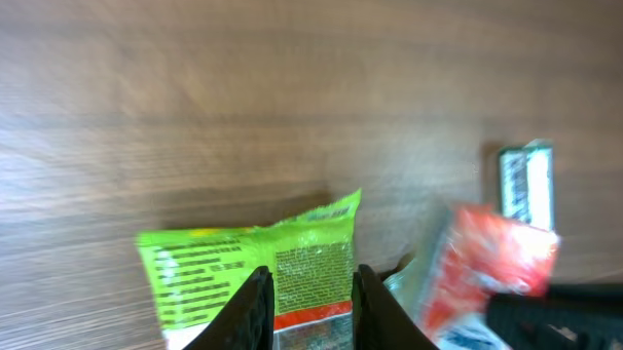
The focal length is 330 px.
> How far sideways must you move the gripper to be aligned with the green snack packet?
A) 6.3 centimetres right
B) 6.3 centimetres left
B
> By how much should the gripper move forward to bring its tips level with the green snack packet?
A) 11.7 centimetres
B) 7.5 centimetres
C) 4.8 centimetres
B
